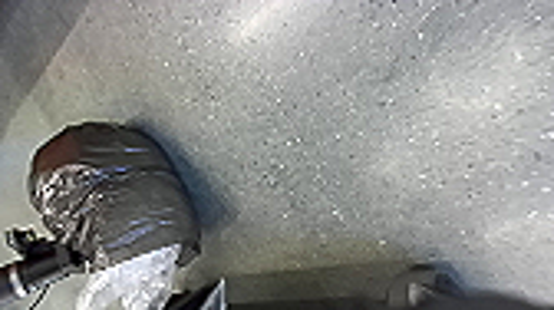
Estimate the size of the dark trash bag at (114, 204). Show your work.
True size ≈ 23.5 cm
Edges: (108, 125), (119, 263)
Size in pixels = √((119 - 108)² + (263 - 125)²) = 138 px
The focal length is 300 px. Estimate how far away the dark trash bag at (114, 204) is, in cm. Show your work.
Distance from the camera = focal length · true size / size in pixels = 300 · 23.5 / 138 = 51.1 cm
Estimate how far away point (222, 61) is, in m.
0.444
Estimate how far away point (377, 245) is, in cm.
42.8
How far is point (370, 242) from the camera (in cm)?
43.2
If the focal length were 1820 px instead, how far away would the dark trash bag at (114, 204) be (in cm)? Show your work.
Distance from the camera = focal length · true size / size in pixels = 1820 · 23.5 / 138 = 309.9 cm
